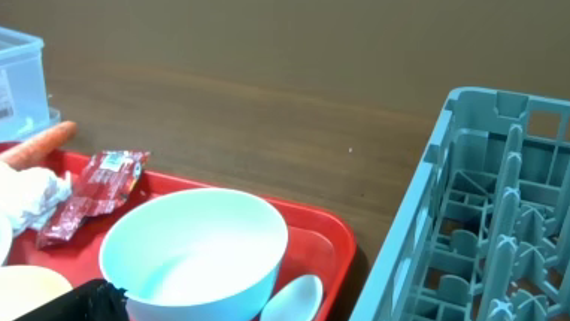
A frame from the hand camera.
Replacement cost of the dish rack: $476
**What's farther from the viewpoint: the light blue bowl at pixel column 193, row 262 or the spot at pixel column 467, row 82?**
The spot at pixel column 467, row 82

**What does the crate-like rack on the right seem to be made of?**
Molded plastic

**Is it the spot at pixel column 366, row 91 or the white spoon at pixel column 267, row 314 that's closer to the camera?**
The white spoon at pixel column 267, row 314

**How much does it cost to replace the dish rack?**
$476

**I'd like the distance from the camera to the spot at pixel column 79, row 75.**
Approx. 76.0 centimetres

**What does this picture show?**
A red tray holding a pale blue bowl, a spoon, a wrapper, a carrot and some crumpled white material sits beside a teal rack.

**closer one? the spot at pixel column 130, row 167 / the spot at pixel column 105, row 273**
The spot at pixel column 105, row 273

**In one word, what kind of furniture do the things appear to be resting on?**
Table

